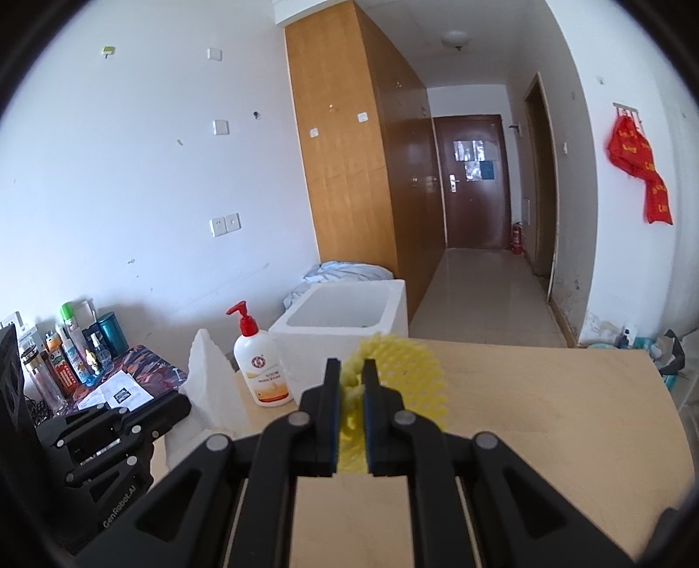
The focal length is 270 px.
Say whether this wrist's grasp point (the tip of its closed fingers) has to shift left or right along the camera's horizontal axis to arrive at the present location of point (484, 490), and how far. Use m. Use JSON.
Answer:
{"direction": "right", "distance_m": 0.034}

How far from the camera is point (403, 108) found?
183.2cm

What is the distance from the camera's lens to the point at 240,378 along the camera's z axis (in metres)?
0.517

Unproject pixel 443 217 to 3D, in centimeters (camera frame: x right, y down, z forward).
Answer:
(133.2, -114.2, 356.0)

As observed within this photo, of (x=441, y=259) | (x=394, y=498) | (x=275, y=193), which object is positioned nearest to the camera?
(x=394, y=498)

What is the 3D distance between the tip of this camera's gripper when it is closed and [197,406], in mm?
110

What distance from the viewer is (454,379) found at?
1.397ft

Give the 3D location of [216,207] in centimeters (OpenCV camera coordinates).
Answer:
(-64.3, -42.9, 111.4)

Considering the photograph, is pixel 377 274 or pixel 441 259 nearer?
pixel 377 274

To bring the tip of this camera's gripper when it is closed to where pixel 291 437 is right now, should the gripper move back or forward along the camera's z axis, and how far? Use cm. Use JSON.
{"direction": "back", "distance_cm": 5.9}

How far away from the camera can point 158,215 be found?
850 millimetres

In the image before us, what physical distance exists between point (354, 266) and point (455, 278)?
1.481 metres

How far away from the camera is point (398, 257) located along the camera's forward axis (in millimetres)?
1707

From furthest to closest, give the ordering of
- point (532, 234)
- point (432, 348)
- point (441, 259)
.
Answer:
point (441, 259)
point (532, 234)
point (432, 348)

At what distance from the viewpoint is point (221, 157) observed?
1.087 metres

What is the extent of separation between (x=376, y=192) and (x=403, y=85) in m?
1.356

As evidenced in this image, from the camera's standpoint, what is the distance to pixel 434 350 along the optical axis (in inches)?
20.21

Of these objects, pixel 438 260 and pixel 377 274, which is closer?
pixel 377 274

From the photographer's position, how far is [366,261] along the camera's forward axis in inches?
70.38

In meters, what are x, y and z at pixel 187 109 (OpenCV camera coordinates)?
(-0.758, -0.873, 0.839)

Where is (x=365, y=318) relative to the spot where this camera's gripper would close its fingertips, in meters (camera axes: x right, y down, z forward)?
(0.026, 0.002, 0.353)

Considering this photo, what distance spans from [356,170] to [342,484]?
1629mm

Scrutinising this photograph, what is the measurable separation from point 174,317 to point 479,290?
8.076 ft

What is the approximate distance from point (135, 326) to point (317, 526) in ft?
3.263

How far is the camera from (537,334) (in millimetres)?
1586

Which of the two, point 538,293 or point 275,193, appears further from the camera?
point 538,293

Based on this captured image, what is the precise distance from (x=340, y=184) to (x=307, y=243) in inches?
18.13
